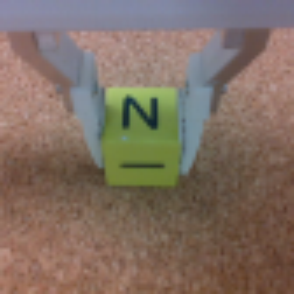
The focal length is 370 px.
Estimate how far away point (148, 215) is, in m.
0.18
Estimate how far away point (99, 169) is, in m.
0.19
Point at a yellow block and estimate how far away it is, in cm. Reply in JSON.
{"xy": [141, 145], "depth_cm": 16.6}
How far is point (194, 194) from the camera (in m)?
0.19
